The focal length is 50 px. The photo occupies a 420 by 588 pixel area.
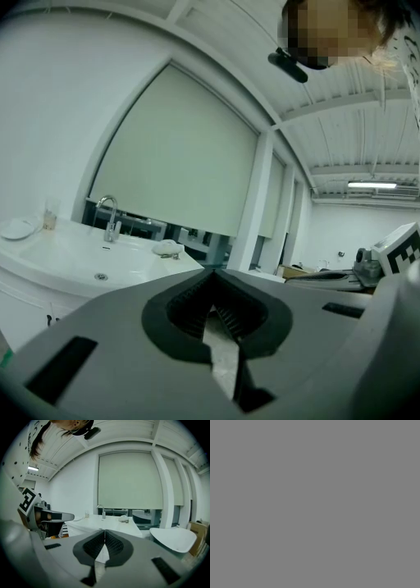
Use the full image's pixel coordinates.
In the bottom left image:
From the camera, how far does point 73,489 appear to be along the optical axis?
120.1 centimetres

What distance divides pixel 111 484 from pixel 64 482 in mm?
1674

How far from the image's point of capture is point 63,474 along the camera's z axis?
1.433 m

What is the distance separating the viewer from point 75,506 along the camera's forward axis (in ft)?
3.873

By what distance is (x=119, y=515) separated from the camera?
160.0 cm

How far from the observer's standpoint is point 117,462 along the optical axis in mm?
1045

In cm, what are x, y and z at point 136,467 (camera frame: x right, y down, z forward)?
(75.0, -89.2, 91.8)

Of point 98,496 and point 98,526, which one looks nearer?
point 98,526

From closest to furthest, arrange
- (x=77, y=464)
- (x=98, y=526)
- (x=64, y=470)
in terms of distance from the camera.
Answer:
(x=98, y=526)
(x=77, y=464)
(x=64, y=470)

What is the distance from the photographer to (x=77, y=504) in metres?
1.152

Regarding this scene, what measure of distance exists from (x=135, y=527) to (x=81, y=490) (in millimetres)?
1270

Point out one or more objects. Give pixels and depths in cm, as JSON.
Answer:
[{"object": "vanity", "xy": [108, 523], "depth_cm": 75.2}]

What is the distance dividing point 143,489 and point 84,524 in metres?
1.324

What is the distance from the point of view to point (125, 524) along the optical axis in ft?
2.156

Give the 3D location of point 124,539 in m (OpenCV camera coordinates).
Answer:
(0.028, 0.054, 0.062)

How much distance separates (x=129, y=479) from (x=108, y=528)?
106.6 centimetres

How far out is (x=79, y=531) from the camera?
564 millimetres

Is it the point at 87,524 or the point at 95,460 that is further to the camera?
the point at 95,460
